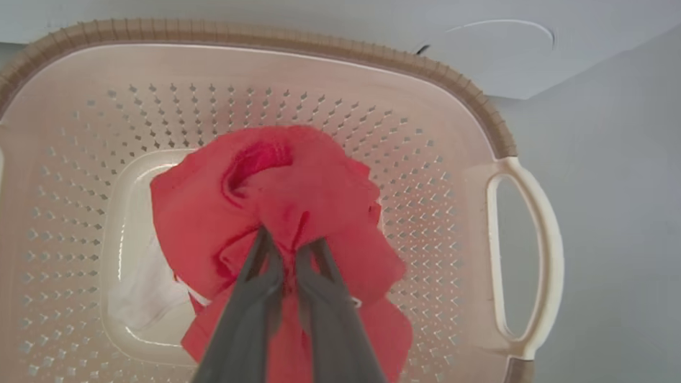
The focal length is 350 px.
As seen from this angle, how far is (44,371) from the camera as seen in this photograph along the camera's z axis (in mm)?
181

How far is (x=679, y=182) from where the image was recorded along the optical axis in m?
0.495

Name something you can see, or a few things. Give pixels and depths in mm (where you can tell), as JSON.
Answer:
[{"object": "cream perforated basket", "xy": [75, 173], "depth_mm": 226}, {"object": "grey floor", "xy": [666, 260], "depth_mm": 462}, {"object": "bunched red clothes", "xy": [284, 173]}]

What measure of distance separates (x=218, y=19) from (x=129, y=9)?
0.062 meters

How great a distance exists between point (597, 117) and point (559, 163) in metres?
0.092

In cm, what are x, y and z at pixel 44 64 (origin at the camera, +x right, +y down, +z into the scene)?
(-15.4, -6.7, 16.7)

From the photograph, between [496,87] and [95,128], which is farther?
[496,87]

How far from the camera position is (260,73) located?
0.735 ft

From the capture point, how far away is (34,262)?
19.0 centimetres

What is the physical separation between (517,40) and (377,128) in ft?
0.410

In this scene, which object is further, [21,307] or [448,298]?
[448,298]

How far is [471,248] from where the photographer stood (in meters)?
0.252

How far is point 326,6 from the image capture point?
0.798 feet

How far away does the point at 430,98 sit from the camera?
0.240 m

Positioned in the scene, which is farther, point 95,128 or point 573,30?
point 573,30

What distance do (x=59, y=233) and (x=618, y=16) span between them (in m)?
0.411

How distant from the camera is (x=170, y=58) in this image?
201 mm

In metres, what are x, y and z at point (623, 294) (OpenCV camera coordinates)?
(0.325, 0.119, 0.434)
